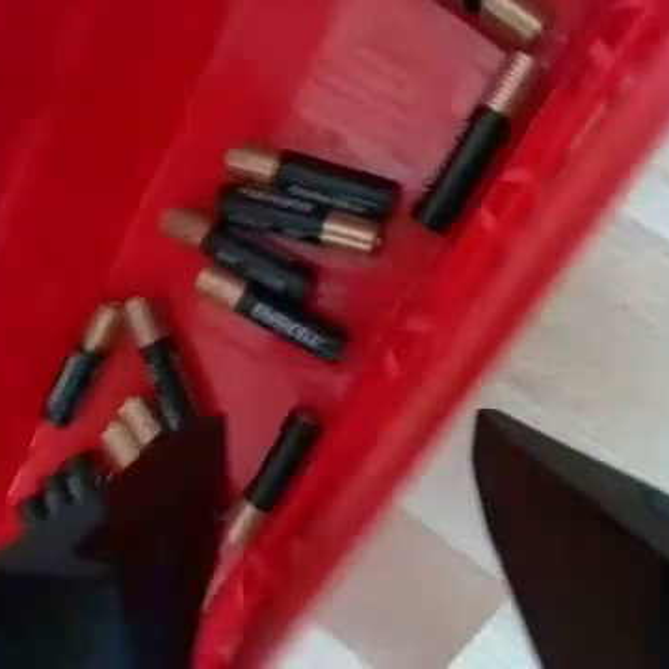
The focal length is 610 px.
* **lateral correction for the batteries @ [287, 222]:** left
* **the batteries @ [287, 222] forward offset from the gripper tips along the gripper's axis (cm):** 6.0
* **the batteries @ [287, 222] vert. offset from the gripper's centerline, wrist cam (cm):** up 2.8
